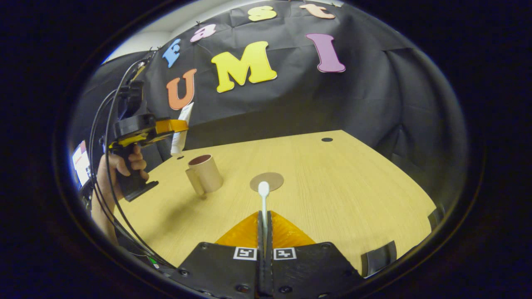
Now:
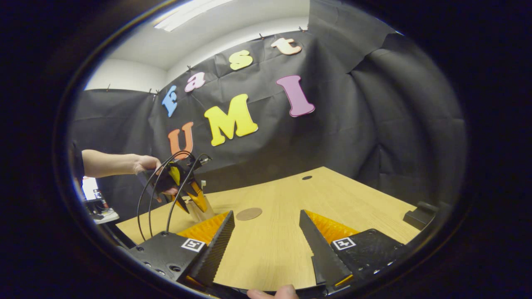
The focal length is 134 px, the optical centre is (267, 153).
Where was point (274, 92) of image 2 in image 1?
[300, 44]
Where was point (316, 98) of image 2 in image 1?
[347, 61]
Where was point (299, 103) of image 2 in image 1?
[329, 60]
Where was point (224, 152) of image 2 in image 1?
[231, 99]
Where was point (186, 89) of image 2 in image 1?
[192, 39]
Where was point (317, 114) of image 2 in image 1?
[346, 76]
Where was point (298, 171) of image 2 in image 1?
[315, 130]
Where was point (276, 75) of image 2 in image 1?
[304, 31]
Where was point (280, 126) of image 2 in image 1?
[304, 78]
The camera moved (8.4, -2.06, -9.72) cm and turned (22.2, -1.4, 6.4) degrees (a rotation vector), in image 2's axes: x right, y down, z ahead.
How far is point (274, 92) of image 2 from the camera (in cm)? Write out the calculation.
In image 1: (300, 44)
Lens distortion: too large to triangulate
Estimated depth ~ 76.3 cm
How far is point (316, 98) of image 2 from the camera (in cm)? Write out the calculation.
In image 1: (347, 61)
Lens distortion: too large to triangulate
Estimated depth ~ 69.3 cm
